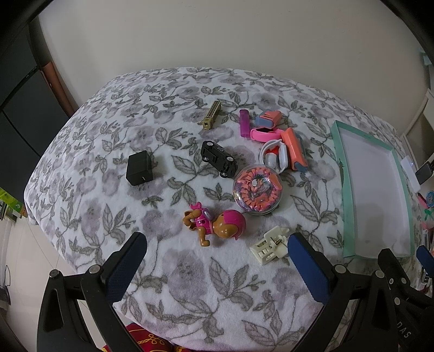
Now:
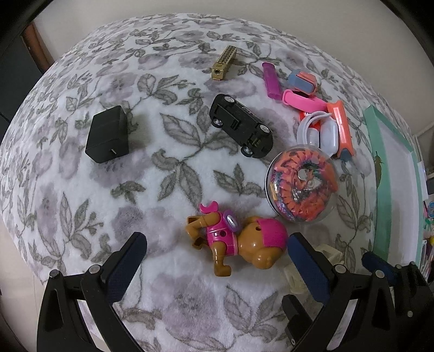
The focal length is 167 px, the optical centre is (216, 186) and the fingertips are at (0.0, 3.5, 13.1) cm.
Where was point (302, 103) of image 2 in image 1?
[262, 137]
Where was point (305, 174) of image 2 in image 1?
[256, 182]
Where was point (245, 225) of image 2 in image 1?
[218, 216]
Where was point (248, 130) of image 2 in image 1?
[222, 161]
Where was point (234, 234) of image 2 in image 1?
[210, 221]
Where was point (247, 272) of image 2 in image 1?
[225, 248]
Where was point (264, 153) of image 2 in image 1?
[233, 174]
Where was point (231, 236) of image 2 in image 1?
[208, 222]
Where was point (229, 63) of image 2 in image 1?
[214, 116]
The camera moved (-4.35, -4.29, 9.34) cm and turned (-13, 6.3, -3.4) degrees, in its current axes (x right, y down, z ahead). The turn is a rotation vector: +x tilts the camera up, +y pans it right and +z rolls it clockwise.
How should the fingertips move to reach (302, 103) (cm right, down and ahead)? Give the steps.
Match in image 1: (262, 137)
Lens distortion: too large to triangulate
Estimated depth ≈ 15.7 cm
Right of the camera ≈ 9.9 cm
Down from the camera ≈ -9.6 cm
Offset = (right, down, depth) - fingertips = (9.9, -9.6, 15.7) - (0.0, 3.5, 13.1) = (9.9, -13.1, 2.6) cm
Between the fingers? no
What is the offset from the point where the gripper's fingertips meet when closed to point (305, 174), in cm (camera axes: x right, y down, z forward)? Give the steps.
Match in image 1: (256, 182)
Lens distortion: too large to triangulate
Estimated depth ≈ 12.6 cm
Right of the camera ≈ 7.5 cm
Down from the camera ≈ -1.0 cm
Offset = (right, down, depth) - fingertips = (7.5, -1.0, 12.6) - (0.0, 3.5, 13.1) = (7.5, -4.5, -0.5) cm
Between the fingers? no
